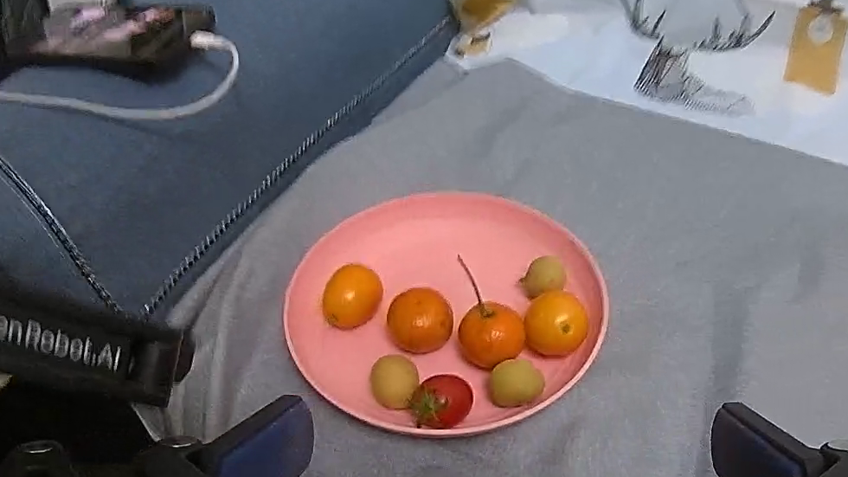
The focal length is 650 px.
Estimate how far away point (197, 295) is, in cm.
38.9
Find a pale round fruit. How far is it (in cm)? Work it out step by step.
Location: (391, 375)
Edges: (394, 355), (394, 409)
Size in the image = 409 - 355 = 54 px
True size ~ 3.0 cm
Depth = focal length * true size / size in the image = 650 * 3.0 / 54 = 36.1 cm
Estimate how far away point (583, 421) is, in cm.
35.9
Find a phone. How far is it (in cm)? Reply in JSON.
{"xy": [118, 39], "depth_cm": 35.8}
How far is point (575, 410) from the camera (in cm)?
36.4
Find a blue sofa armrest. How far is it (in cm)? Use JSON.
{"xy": [334, 7], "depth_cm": 51.0}
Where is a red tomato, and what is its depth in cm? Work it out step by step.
Location: (444, 398)
Edges: (410, 402), (472, 402)
Size in the image = 472 - 410 = 62 px
True size ~ 3.4 cm
Depth = focal length * true size / size in the image = 650 * 3.4 / 62 = 35.6 cm
